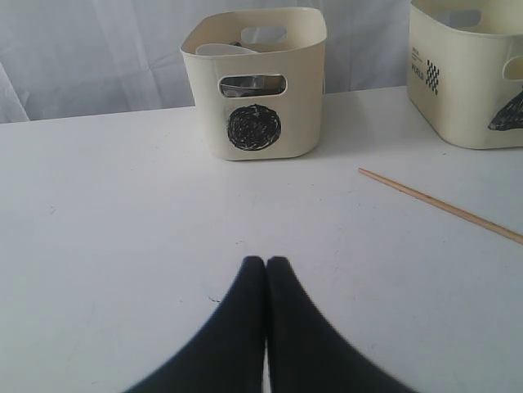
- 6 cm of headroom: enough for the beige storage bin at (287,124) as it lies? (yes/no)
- no
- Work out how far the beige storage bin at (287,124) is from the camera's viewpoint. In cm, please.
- 48.9 cm
